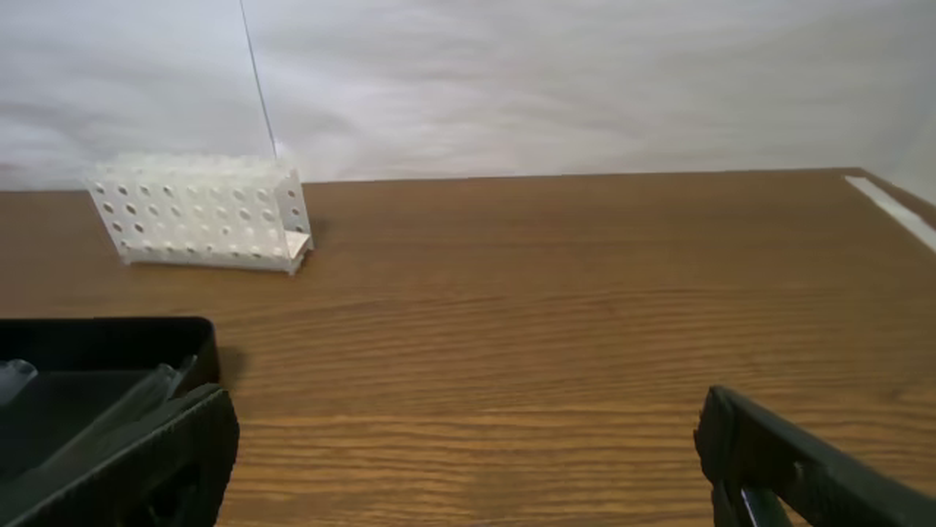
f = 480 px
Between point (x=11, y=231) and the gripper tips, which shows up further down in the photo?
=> the gripper tips
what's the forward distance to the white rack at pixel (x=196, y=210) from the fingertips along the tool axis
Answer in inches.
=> 13
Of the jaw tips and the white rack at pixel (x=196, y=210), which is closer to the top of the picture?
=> the white rack at pixel (x=196, y=210)
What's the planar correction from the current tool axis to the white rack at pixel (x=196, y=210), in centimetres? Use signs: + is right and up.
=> [-25, -9]
